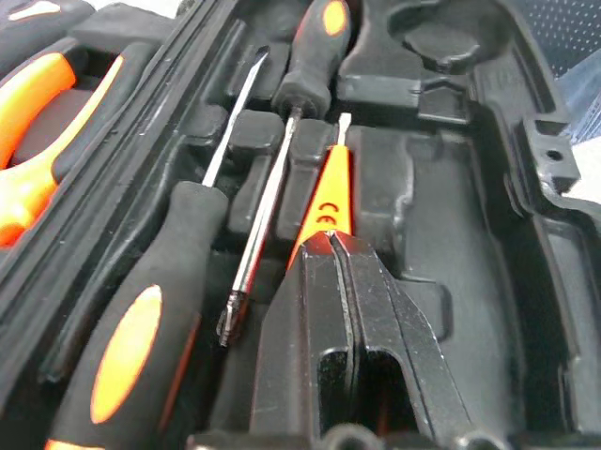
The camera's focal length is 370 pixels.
### quick q: the spot at pixel (x=340, y=113) under 9 centimeters from the cam? Return a boolean.
False

### quick q: the spot at pixel (x=136, y=385) under 3 centimeters from the cam? Return a boolean.
False

### quick q: the tester screwdriver at pixel (x=322, y=209) under 7 centimeters from the cam? Return a boolean.
False

### quick q: the spot at pixel (x=534, y=70) under 6 centimeters from the cam? Return a boolean.
False

### quick q: the spot at pixel (x=407, y=24) under 10 centimeters from the cam? Return a boolean.
False

### quick q: the spot at pixel (x=308, y=246) under 20 centimeters from the cam? Return a boolean.
True

### camera to the spot at pixel (x=488, y=390) distance pls
Seen from the camera, the spot at pixel (x=488, y=390) lies at a depth of 9.8 centimeters.

### what depth is the spot at pixel (x=51, y=236) at
From the viewpoint of this photo, the spot at pixel (x=51, y=236) is 10.0 centimeters away.

